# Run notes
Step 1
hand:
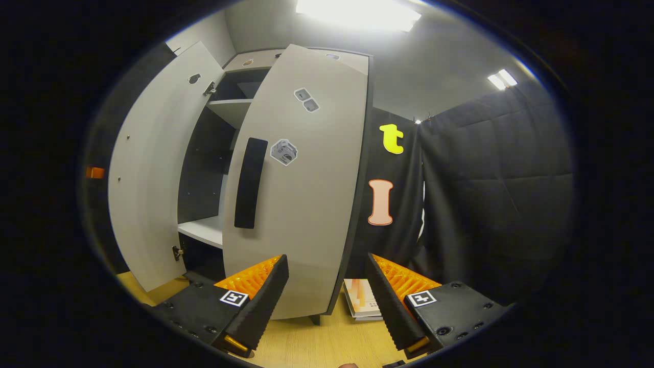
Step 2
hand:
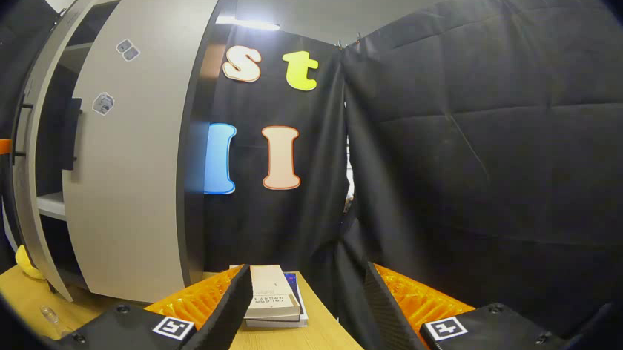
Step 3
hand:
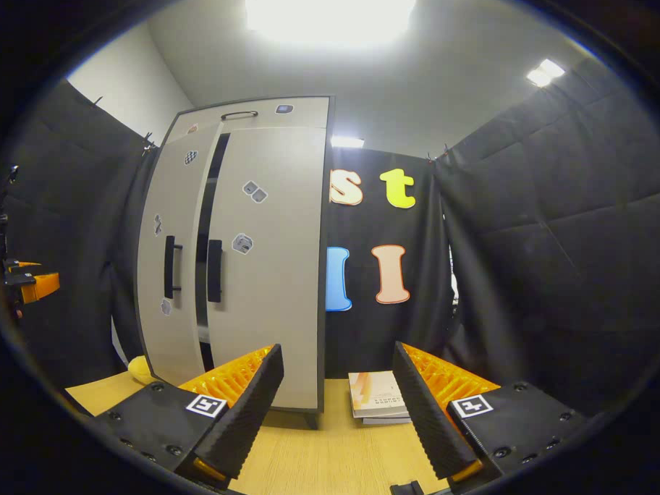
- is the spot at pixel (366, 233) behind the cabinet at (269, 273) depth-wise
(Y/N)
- Y
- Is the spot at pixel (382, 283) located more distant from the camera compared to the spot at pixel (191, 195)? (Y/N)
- Y
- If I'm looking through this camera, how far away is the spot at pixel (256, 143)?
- The image puts the spot at pixel (256, 143) at a depth of 546mm.
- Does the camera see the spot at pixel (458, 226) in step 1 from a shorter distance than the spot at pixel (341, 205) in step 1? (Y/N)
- N
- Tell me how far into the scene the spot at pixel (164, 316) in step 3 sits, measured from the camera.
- The spot at pixel (164, 316) in step 3 has a depth from the camera of 478mm.
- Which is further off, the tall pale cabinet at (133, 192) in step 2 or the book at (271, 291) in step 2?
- Between the tall pale cabinet at (133, 192) in step 2 and the book at (271, 291) in step 2, the more distant from the lens is the book.
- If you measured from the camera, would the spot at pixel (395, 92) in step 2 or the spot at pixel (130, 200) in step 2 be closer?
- The spot at pixel (395, 92) in step 2 and the spot at pixel (130, 200) in step 2 differ in depth, and the closer of them is the spot at pixel (130, 200) in step 2.
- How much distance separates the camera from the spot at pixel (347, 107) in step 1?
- Relative to the camera, the spot at pixel (347, 107) in step 1 sits at a depth of 377mm.
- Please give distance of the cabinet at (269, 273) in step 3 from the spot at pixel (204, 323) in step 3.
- The spot at pixel (204, 323) in step 3 lies at a distance from the cabinet at (269, 273) in step 3 of about 237mm.
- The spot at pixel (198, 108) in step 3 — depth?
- The z-distance from the camera to the spot at pixel (198, 108) in step 3 is 609mm.
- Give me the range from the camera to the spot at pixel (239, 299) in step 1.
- The range from the camera to the spot at pixel (239, 299) in step 1 is 60mm.
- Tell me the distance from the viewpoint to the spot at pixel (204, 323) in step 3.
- The spot at pixel (204, 323) in step 3 has a depth from the camera of 489mm.
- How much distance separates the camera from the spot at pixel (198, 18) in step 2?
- Along the camera's viewing axis, the spot at pixel (198, 18) in step 2 is 370mm out.
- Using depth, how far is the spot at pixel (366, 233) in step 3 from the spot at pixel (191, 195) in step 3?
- The distance separating the spot at pixel (366, 233) in step 3 and the spot at pixel (191, 195) in step 3 is roughly 800mm.
